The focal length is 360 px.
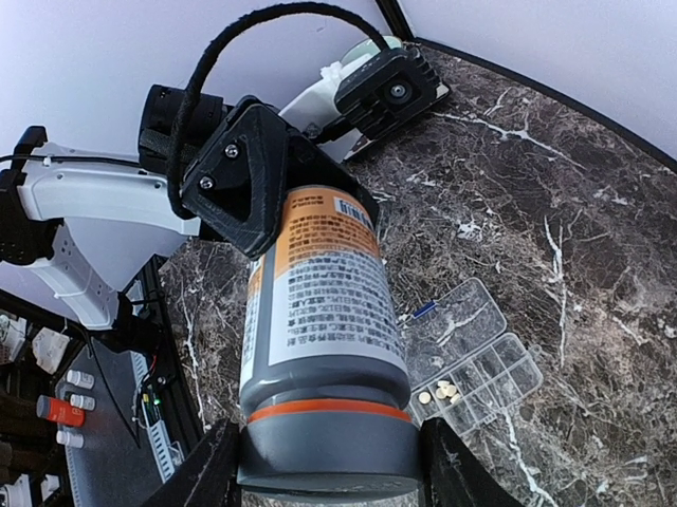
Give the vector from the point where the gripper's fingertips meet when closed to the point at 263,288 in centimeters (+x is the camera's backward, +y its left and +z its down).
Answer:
(-2.5, 2.2, -4.0)

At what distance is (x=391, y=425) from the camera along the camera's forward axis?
3.15 inches

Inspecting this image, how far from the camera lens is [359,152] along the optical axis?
1.798ft

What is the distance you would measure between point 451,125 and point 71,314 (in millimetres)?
888

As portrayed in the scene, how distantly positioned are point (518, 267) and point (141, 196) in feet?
1.26

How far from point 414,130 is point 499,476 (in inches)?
18.62

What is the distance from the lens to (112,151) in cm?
56.3

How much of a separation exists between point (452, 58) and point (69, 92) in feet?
2.17

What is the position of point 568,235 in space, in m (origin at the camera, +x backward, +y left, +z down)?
(-0.342, -0.267, -0.022)

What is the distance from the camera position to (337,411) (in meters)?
0.08

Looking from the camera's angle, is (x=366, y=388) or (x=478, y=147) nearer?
(x=366, y=388)

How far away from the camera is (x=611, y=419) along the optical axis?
244 millimetres

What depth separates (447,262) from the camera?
1.334ft

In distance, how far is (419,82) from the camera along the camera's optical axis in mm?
170

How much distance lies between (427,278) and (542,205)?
0.539 feet

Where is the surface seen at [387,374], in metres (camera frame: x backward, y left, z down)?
(-0.095, -0.016, 0.033)

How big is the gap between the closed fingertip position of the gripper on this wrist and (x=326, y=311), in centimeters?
3.7

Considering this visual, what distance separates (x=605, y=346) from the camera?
277mm

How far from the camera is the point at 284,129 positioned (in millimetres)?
170

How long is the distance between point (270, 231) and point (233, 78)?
1.888 feet

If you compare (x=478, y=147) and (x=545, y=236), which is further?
(x=478, y=147)

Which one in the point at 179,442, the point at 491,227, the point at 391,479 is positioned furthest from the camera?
the point at 179,442

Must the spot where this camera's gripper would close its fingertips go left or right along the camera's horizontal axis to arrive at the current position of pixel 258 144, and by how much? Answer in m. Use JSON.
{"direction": "left", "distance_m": 0.031}

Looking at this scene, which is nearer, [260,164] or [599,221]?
[260,164]

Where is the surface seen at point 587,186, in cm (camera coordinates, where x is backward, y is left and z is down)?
(-35.0, -30.8, -8.1)

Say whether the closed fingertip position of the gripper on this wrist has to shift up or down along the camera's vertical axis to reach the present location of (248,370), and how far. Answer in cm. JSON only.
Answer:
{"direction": "up", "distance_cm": 1.8}

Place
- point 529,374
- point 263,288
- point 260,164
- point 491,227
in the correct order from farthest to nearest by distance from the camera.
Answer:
point 491,227 > point 529,374 > point 260,164 > point 263,288
